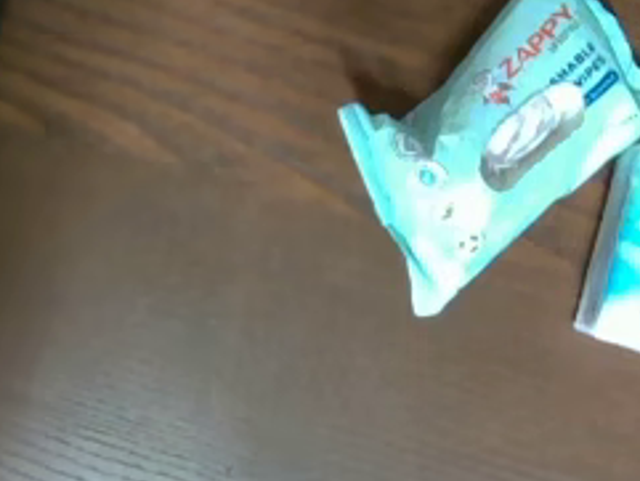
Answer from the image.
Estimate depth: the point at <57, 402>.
33.8 cm.
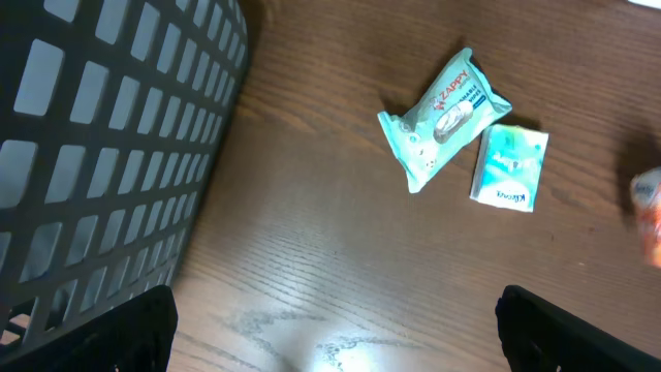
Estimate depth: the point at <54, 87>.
12.3 cm.
